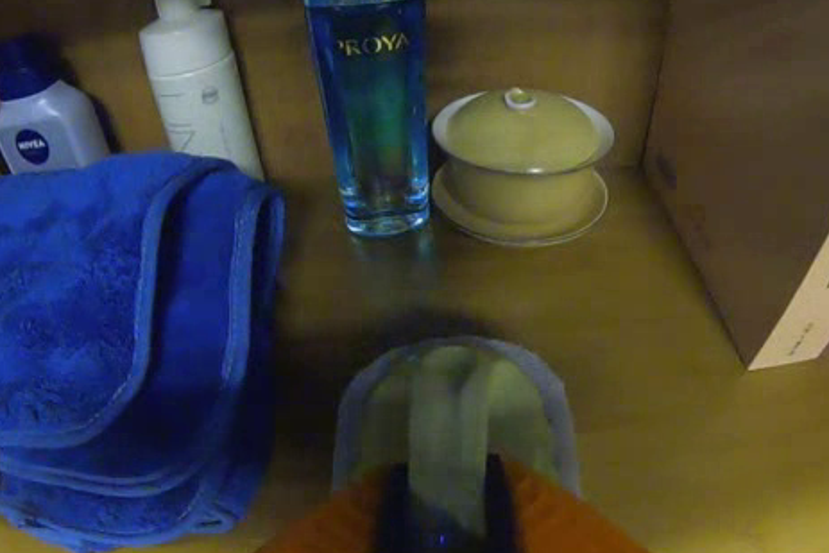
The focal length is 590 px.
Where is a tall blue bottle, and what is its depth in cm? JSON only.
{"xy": [367, 74], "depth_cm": 25.2}
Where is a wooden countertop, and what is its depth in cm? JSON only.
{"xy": [704, 469], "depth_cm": 19.6}
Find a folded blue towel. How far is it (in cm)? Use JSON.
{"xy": [79, 342], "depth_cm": 17.5}
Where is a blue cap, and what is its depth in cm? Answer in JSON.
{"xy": [24, 68], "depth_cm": 26.7}
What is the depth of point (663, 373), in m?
0.237
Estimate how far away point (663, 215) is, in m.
0.327
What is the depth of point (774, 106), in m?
0.208
